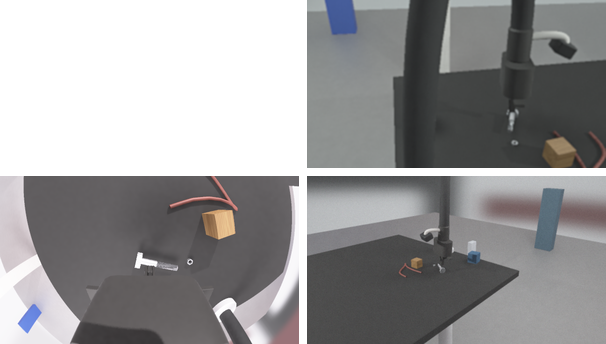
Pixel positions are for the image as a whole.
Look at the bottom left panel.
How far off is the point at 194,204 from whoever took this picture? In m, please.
0.142 m.
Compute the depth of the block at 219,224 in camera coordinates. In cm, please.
12.0 cm.
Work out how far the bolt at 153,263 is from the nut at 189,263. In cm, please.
6.6 cm.
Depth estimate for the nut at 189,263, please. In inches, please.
7.0 in.
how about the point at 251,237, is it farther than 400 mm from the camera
No.
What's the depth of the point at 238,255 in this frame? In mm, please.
181 mm.
